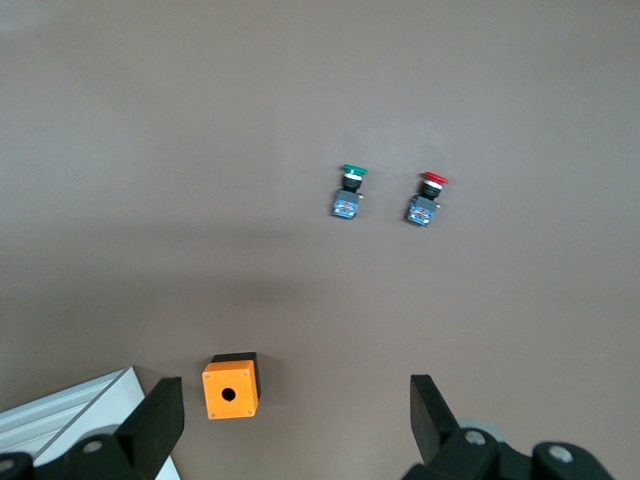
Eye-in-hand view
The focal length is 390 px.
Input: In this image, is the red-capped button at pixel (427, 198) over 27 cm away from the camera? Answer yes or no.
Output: Yes.
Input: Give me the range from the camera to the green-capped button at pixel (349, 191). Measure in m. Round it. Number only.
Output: 0.58
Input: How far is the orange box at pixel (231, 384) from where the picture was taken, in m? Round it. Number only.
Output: 0.58
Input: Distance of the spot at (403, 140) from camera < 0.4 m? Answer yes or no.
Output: No.
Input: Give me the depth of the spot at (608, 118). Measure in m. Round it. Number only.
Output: 0.58
